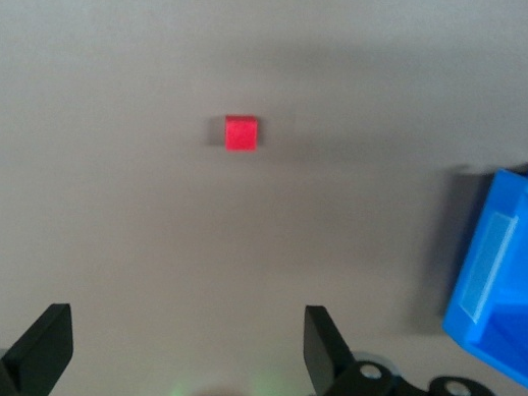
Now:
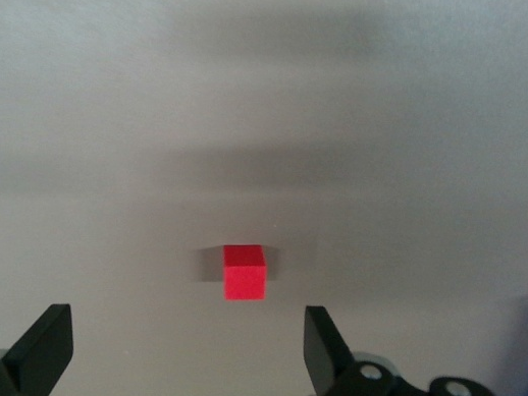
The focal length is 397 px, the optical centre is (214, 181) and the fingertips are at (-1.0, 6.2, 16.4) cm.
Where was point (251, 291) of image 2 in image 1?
[246, 142]
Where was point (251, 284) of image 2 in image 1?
[246, 136]
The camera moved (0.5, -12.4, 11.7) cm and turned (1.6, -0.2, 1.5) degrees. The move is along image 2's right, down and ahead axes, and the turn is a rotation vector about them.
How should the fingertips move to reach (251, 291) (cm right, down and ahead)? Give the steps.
Match in image 1: (246, 142)
Lens distortion: small
Corrected for the turn = (246, 142) rotated by (-1.6, 0.2, -1.5) degrees = (246, 152)
Shift in y = 152 - 291 = -139 px
Pixels from centre = 152 - 181 = -29 px
Depth = (focal length * move down - pixels from centre * move ahead) / shift = (397 * (-12.4) - (-29) * 11.7) / (-139) = (-4922.8 - (-339.3)) / (-139) = -4583.5 / (-139) = 33.0 cm
Right of the camera = (x - centre x) * depth / focal length = (251 - 214) * 33.0 / 397 = 3.1 cm
Down from the camera = (y - centre y) * depth / focal length = (291 - 181) * 33.0 / 397 = 9.1 cm
Offset = (right, down, depth) - fingertips = (3.1, 9.1, 33.0) - (-1.0, 6.2, 16.4) = (4.1, 2.9, 16.6) cm
Is that point where the fingertips would close? no
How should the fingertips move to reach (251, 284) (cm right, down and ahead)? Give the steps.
Match in image 1: (246, 136)
Lens distortion: small
Corrected for the turn = (246, 136) rotated by (-1.6, 0.2, -1.5) degrees = (246, 146)
Shift in y = 146 - 284 = -138 px
Pixels from centre = 146 - 181 = -35 px
Depth = (focal length * move down - pixels from centre * move ahead) / shift = (397 * (-12.4) - (-35) * 11.7) / (-138) = (-4922.8 - (-409.5)) / (-138) = -4513.3 / (-138) = 32.7 cm
Right of the camera = (x - centre x) * depth / focal length = (251 - 214) * 32.7 / 397 = 3.0 cm
Down from the camera = (y - centre y) * depth / focal length = (284 - 181) * 32.7 / 397 = 8.5 cm
Offset = (right, down, depth) - fingertips = (3.0, 8.5, 32.7) - (-1.0, 6.2, 16.4) = (4.0, 2.3, 16.3) cm
Is that point where the fingertips would close? no
